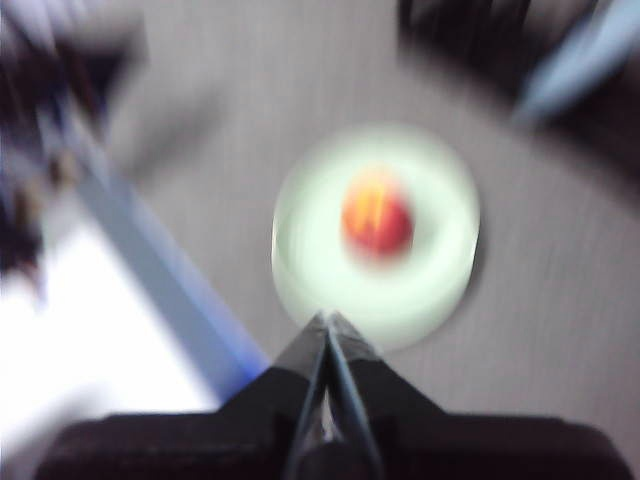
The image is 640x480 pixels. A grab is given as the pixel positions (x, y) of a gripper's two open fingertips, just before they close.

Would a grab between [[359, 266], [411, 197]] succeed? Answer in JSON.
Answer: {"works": true}

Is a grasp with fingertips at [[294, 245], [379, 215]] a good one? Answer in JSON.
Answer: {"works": false, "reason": "finger_hits_object"}

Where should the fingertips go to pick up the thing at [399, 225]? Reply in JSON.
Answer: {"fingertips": [[331, 233], [424, 220]]}

